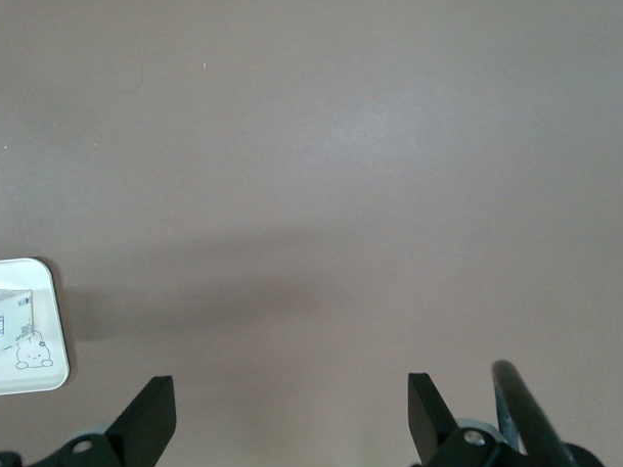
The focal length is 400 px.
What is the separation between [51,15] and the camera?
1.885 feet

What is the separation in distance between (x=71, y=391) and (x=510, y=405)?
74.2 cm

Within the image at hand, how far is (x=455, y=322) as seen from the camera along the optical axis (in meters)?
0.635

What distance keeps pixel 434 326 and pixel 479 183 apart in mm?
238

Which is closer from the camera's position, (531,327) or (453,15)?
(453,15)

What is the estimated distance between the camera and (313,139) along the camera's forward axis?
1.957 feet

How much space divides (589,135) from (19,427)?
3.386 feet

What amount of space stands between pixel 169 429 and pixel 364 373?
54.6 cm

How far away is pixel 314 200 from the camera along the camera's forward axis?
0.609 meters

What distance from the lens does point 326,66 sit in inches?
22.90

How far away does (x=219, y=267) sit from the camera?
624 millimetres

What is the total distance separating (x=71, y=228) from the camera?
0.617 metres

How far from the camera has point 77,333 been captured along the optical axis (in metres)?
0.640

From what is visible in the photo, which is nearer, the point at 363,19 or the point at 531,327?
the point at 363,19

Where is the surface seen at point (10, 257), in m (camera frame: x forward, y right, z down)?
(0.623, -0.473, 0.037)

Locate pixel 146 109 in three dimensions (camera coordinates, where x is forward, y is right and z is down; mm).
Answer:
(592, -246, -185)

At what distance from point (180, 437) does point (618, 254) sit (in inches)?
30.63

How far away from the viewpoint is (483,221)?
0.611 m

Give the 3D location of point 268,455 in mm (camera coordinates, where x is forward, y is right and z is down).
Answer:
(669, -73, 379)

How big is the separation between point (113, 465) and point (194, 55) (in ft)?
1.945
